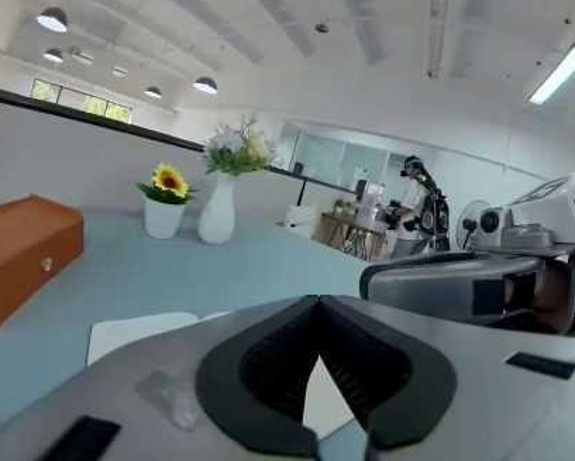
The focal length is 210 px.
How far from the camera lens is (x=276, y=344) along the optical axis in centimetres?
8.0

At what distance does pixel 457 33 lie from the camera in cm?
145.1

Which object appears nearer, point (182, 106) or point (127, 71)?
point (127, 71)

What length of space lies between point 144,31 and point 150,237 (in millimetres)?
5524

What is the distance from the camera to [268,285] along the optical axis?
469mm

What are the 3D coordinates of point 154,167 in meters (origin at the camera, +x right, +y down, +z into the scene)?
(-0.430, -0.187, 0.610)

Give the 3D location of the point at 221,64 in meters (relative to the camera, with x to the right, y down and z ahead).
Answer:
(-1.791, -4.113, 4.311)

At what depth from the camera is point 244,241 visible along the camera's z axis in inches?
26.83

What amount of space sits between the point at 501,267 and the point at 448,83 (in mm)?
4294

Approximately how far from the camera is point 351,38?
2.594 metres

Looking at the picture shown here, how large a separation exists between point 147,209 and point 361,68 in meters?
4.349

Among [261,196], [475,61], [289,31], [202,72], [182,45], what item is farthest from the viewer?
[202,72]

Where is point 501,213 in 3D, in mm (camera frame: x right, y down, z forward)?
(162, -6, 117)

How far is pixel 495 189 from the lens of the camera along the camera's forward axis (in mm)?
2388

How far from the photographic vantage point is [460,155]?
2.629 metres

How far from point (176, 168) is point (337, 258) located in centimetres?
64.9

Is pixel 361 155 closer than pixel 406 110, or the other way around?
pixel 406 110

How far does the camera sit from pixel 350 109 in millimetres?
3351

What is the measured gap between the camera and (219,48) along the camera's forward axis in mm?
3671

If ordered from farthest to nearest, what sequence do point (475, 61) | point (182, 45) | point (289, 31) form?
point (182, 45)
point (289, 31)
point (475, 61)

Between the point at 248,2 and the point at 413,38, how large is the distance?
9.087ft

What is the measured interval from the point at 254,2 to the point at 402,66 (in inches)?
112.34

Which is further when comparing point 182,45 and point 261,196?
point 182,45
